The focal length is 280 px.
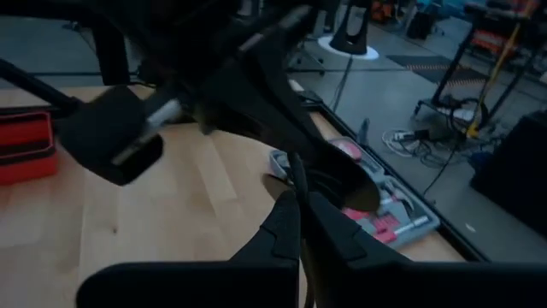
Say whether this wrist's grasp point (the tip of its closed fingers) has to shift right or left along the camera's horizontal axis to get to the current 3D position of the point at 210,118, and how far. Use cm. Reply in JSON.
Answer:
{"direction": "left", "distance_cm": 5.0}

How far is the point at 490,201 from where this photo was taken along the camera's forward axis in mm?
1897

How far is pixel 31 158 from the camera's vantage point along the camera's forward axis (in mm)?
391

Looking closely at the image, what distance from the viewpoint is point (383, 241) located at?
40.5cm

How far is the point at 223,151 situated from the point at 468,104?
2.851 meters

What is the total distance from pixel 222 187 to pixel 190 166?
78mm

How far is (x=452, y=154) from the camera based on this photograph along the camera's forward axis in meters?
2.307

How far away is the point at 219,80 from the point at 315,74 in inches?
130.16

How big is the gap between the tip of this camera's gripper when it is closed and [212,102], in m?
0.077

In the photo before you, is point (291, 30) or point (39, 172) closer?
point (291, 30)

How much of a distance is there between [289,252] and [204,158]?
478 mm

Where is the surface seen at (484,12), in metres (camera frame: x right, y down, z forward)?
(1.732, -1.191, 2.279)

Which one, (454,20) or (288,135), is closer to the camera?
(288,135)

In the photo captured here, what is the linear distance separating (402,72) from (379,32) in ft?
6.532

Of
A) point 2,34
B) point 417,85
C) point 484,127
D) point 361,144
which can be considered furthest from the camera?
point 417,85

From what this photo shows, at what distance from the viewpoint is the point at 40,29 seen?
114.73 inches

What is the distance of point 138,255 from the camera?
0.352m

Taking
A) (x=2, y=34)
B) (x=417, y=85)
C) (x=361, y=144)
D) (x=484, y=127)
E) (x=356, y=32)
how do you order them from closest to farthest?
(x=361, y=144)
(x=356, y=32)
(x=484, y=127)
(x=2, y=34)
(x=417, y=85)

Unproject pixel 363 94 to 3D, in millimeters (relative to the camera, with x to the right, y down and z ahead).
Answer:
(974, -677, 3067)

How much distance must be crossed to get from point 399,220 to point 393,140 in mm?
2074

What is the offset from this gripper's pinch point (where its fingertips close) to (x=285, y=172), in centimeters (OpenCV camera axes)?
(0.6, 1.0, 36.0)

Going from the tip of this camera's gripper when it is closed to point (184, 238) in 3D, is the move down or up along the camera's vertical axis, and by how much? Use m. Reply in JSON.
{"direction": "down", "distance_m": 0.096}

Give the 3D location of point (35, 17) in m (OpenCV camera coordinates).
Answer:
(-0.627, -0.360, 0.715)

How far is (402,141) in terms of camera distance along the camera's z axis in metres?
2.361

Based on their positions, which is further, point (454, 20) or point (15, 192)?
point (454, 20)

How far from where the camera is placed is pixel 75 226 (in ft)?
1.205

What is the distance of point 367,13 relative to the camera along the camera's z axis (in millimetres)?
1751
